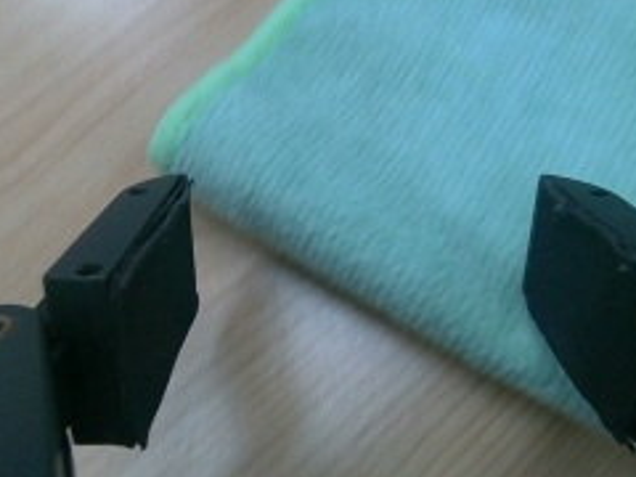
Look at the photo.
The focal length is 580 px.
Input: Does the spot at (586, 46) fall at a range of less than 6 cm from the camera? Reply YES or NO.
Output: NO
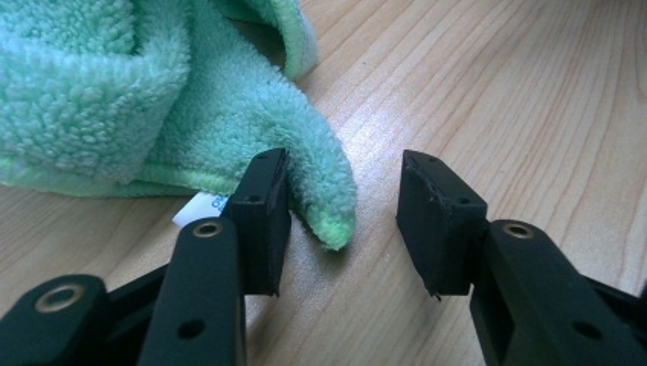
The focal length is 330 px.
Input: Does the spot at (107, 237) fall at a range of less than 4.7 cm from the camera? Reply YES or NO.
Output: NO
